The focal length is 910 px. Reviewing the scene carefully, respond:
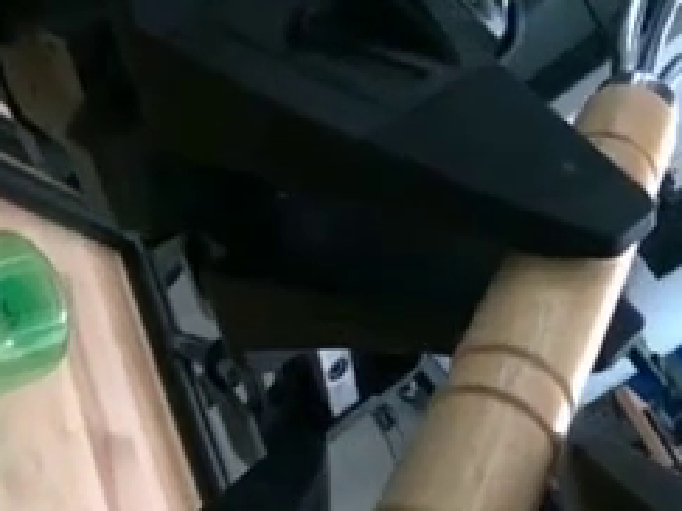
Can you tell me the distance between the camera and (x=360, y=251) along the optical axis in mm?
157

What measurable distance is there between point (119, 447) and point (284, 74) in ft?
1.694

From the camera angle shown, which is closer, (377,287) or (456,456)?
(456,456)

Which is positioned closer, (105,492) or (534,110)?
(534,110)

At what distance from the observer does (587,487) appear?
0.093m

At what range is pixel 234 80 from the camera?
0.134m

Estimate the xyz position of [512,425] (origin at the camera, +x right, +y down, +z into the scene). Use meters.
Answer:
(0.020, 0.019, 0.103)

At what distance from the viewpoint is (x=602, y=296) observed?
12.3 cm

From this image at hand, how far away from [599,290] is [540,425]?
0.087ft

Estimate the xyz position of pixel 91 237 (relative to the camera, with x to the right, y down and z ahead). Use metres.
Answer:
(-0.202, -0.014, 0.750)

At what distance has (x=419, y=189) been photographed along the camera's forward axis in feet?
0.423

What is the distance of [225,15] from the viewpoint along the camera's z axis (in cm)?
14.4

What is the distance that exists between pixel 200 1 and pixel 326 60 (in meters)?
0.021

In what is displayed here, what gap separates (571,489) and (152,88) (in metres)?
0.087

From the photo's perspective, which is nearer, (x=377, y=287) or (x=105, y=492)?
(x=377, y=287)

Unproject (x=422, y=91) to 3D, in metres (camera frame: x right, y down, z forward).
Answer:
(0.012, -0.024, 0.135)

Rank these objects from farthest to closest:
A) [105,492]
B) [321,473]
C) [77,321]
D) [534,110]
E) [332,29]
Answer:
[77,321], [105,492], [332,29], [534,110], [321,473]

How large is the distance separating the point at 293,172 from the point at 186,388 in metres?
0.584

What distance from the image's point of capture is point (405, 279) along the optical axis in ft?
0.488

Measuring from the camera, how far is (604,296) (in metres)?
0.124

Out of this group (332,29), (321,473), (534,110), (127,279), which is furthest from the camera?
(127,279)

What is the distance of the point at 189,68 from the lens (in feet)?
0.450

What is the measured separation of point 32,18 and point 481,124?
0.099m
